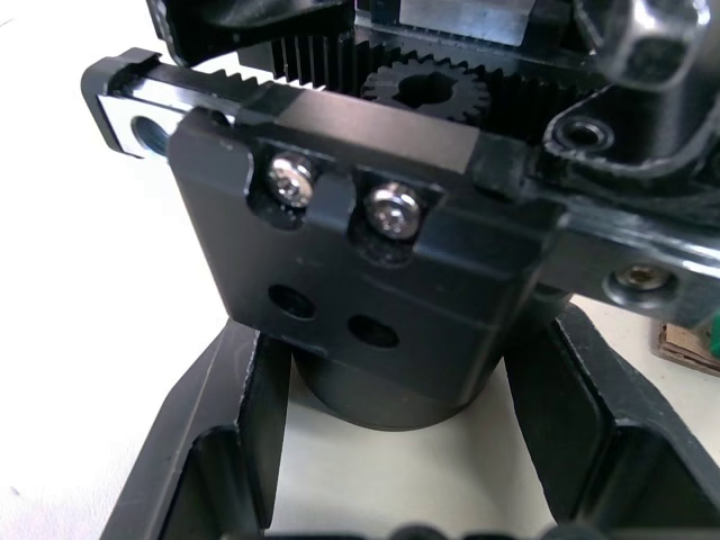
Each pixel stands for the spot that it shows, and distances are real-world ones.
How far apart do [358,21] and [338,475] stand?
7.9 cm

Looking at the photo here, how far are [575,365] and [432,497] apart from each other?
0.039 metres

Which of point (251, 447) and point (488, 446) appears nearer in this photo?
point (251, 447)

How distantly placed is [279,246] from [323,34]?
3.4 cm

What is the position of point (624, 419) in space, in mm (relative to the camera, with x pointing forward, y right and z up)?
(56, 34, -19)

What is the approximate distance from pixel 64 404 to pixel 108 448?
0.049 feet

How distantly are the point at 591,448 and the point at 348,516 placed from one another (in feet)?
0.148

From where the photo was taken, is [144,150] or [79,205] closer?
[144,150]

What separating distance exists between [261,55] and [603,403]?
0.071m

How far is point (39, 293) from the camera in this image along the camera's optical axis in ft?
0.357

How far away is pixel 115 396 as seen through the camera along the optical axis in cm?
9.4

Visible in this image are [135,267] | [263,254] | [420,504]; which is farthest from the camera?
[135,267]

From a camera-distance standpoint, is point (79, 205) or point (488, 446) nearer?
point (488, 446)

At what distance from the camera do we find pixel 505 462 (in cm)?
8.8

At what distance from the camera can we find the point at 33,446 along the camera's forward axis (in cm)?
8.7

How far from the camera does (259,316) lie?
0.191 feet

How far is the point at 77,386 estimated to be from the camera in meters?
0.095

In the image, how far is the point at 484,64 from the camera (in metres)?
0.060

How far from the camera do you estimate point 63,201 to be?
0.423 ft

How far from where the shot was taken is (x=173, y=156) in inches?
1.92

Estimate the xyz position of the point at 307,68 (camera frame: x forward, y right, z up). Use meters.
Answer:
(0.067, -0.008, 0.030)

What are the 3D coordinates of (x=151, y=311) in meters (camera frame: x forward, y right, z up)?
(0.106, -0.050, -0.010)

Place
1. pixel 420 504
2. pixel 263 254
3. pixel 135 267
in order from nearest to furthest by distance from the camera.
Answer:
pixel 263 254, pixel 420 504, pixel 135 267
